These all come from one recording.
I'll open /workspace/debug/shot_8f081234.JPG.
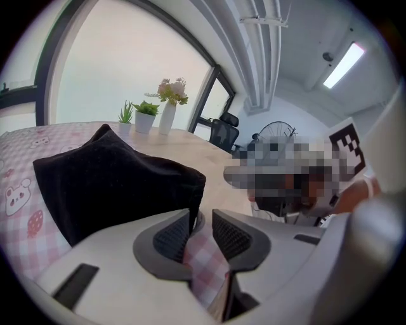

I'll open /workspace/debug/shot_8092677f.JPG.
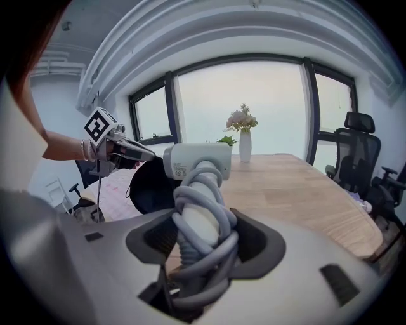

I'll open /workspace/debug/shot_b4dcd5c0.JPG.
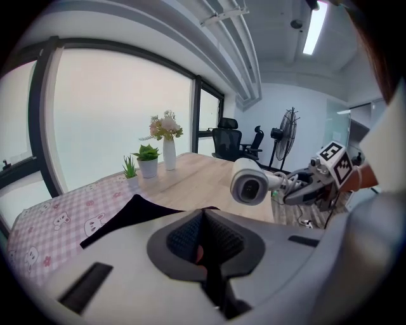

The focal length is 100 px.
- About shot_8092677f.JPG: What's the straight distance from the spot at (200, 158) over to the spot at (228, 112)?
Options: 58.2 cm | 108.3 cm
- 108.3 cm
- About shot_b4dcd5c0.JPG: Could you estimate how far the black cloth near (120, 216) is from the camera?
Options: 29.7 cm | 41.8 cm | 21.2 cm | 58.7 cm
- 21.2 cm
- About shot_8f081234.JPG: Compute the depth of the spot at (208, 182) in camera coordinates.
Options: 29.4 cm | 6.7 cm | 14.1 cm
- 29.4 cm
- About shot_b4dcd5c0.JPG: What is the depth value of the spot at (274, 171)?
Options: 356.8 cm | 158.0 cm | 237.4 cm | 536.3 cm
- 237.4 cm
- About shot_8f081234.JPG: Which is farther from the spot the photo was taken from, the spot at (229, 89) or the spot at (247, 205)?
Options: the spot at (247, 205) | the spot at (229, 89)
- the spot at (229, 89)
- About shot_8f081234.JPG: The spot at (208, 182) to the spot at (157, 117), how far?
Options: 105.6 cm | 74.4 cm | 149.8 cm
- 105.6 cm
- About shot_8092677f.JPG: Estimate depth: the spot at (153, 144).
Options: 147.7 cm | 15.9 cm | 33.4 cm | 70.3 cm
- 147.7 cm
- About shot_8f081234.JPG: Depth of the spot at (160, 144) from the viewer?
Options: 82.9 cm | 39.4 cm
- 39.4 cm
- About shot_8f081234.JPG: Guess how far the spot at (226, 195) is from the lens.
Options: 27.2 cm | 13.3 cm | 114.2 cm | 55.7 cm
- 27.2 cm
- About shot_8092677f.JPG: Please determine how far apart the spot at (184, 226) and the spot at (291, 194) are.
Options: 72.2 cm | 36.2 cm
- 36.2 cm
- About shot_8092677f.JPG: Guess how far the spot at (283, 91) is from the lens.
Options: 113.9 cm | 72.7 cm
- 72.7 cm
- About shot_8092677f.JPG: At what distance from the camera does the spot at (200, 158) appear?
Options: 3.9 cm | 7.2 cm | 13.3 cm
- 13.3 cm
